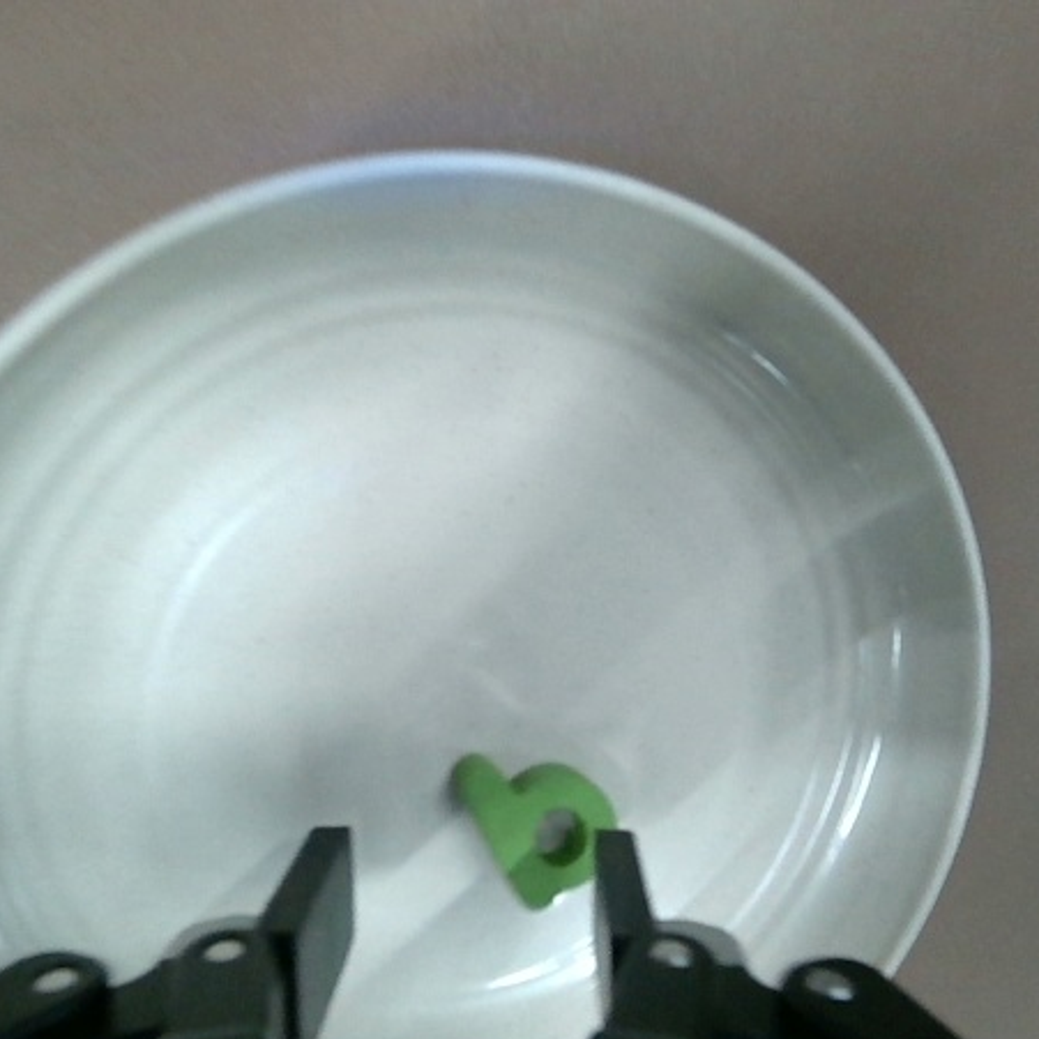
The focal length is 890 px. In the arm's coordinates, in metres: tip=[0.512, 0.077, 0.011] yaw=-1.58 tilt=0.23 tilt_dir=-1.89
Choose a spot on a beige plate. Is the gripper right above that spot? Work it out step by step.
Beige plate: at (252, 459)
Where the gripper would land: (467, 852)
Offset right in the image: about -0.035 m
Offset up in the image: about 0.078 m
Image right, in the arm's axes = (cos(yaw), sin(yaw)) = (cos(-1.58), sin(-1.58)) = (-0.009, -1.000)
Image up, in the arm's axes = (-sin(yaw), cos(yaw)) = (1.000, -0.009)
Move = offset right * image right + offset up * image up = -0.035 * (-0.009, -1.000) + 0.078 * (1.000, -0.009) = (0.078, 0.034) m
Goal = tip + move = (0.512, 0.077) + (0.078, 0.034) = (0.590, 0.111) m
Distance to move = sqrt(0.078^2 + 0.034^2) = 0.085 m
Lined up (within 0.02 m)? 0.085 >= 0.02, so no
